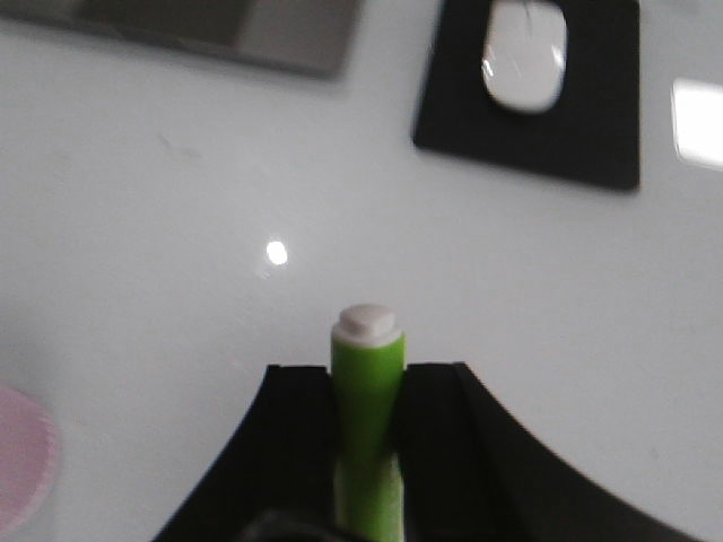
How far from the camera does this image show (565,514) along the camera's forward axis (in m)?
0.07

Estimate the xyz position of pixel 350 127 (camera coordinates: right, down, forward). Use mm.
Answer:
(-5, -100, 424)

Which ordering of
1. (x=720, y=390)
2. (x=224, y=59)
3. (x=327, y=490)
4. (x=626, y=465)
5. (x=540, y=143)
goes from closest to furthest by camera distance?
(x=327, y=490) → (x=626, y=465) → (x=720, y=390) → (x=540, y=143) → (x=224, y=59)

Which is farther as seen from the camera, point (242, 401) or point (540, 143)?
point (540, 143)

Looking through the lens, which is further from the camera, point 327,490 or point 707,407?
point 707,407

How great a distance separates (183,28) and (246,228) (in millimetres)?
192

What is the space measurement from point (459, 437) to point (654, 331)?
307mm

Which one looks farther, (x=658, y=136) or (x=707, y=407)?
(x=658, y=136)

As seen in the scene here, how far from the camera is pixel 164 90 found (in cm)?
43.6

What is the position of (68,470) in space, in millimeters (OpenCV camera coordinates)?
(-155, 114, 301)

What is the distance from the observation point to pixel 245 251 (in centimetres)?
37.1

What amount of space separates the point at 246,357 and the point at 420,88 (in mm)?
252

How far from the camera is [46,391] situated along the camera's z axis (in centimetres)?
32.2

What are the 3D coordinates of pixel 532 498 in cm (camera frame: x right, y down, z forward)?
(2.3, 3.2, 7.5)

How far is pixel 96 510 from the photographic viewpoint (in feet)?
0.96

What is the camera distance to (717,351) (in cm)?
34.3

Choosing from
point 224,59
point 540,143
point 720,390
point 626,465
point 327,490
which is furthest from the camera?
point 224,59

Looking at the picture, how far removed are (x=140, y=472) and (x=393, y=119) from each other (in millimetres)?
294

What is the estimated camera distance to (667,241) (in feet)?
1.25

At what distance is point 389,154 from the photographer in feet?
1.35

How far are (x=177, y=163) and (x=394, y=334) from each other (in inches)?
13.27

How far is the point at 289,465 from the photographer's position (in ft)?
0.27

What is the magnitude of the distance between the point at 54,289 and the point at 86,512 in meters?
0.14
